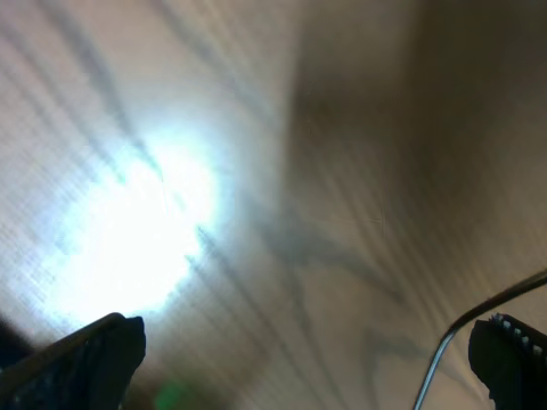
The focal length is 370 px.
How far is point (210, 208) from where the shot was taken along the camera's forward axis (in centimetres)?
21.5

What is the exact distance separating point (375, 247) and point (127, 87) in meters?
0.163

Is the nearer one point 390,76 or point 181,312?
point 390,76

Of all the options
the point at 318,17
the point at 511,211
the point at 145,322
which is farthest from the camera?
the point at 145,322

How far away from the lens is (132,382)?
24.8 cm

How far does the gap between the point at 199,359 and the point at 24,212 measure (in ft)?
0.438

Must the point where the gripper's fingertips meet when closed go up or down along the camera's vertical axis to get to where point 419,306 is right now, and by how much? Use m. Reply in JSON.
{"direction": "down", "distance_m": 0.032}

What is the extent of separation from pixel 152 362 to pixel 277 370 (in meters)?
0.080

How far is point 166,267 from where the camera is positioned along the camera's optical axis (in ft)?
0.739

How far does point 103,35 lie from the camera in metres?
0.191

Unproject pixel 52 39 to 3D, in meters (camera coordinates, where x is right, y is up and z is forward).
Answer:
(-0.108, 0.082, 0.192)

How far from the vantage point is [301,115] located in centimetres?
20.0

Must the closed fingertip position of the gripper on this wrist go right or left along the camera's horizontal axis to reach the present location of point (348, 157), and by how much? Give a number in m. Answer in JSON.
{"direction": "right", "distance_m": 0.034}

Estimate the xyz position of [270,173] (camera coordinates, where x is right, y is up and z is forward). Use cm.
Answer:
(-0.1, 1.8, 20.9)

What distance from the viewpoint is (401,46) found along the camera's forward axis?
189 millimetres

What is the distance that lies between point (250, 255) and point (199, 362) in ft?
0.269

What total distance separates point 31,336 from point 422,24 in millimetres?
289

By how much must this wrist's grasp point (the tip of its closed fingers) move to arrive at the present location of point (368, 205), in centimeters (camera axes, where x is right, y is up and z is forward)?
(4.7, 3.3, 11.8)

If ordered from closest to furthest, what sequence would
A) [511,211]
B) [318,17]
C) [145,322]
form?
[318,17] → [511,211] → [145,322]

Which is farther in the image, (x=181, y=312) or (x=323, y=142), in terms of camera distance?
(x=181, y=312)

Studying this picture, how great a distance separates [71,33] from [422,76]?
18.0 centimetres

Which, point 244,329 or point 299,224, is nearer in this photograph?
point 299,224

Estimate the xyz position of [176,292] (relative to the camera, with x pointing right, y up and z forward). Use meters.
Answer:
(-0.058, -0.053, 0.230)

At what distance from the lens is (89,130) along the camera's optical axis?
20.4cm

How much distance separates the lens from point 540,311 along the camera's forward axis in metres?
0.232

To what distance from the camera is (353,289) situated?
0.748 feet

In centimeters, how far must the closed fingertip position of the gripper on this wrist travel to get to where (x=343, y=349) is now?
16.3
